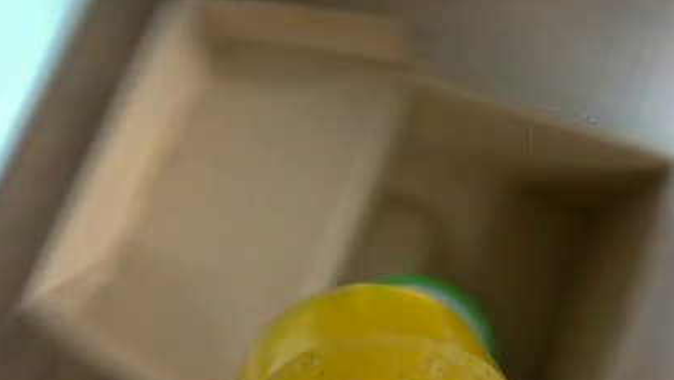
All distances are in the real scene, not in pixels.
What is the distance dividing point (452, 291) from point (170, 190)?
0.622 ft

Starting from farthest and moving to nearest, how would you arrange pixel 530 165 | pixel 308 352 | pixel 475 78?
1. pixel 475 78
2. pixel 530 165
3. pixel 308 352

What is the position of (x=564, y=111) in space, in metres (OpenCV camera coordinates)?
(0.149, -0.051, 0.371)

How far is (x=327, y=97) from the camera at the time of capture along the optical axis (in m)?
0.298

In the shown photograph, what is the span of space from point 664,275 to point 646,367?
58 mm

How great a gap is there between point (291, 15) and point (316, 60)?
0.092 feet

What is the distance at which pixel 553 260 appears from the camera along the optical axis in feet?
1.146

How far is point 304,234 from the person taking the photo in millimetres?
274

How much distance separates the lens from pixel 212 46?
0.337 metres

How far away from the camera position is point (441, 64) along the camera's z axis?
0.384m

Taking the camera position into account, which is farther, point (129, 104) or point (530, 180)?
point (530, 180)

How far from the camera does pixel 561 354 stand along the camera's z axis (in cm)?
33.6

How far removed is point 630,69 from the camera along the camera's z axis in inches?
14.78

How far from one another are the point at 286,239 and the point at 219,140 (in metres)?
0.079

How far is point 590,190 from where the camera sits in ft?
1.131

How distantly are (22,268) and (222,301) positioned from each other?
0.634ft

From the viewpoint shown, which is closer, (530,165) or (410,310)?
(410,310)

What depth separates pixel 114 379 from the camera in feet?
1.140

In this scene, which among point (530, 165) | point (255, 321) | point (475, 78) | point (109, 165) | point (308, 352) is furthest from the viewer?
point (475, 78)

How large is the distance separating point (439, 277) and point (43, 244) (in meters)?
0.283

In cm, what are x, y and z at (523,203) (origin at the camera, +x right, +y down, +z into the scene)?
(12.0, 0.9, 35.9)

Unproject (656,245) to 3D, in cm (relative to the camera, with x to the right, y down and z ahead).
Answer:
(19.8, 3.5, 34.8)
